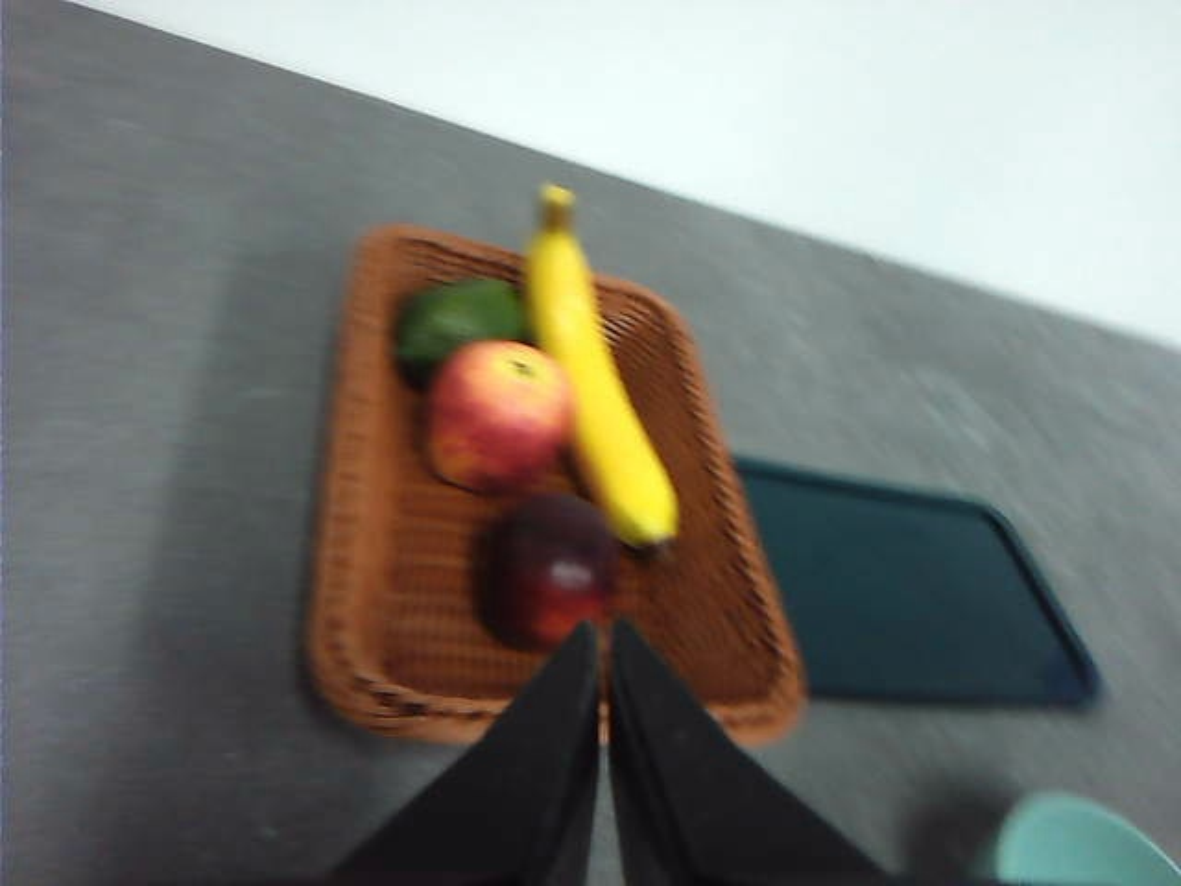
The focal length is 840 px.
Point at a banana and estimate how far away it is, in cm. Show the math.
Position in the image: (595, 377)
Opposite edges: (539, 223), (648, 544)
Size in the image = √((648 − 539)² + (544 − 223)²) = 339 px
Real size ≈ 18.0 cm
Depth = focal length × real size / size in the image = 840 × 18.0 / 339 = 44.6 cm
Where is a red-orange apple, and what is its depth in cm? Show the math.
Position in the image: (493, 410)
Opposite edges: (499, 342), (499, 490)
Size in the image = 490 − 342 = 148 px
Real size ≈ 7.0 cm
Depth = focal length × real size / size in the image = 840 × 7.0 / 148 = 39.7 cm
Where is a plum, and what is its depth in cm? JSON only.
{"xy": [548, 567], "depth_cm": 33.2}
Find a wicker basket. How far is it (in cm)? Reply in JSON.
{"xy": [369, 683], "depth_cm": 27.1}
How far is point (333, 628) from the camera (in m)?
0.282
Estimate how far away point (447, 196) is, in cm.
62.1
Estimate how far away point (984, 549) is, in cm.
57.7
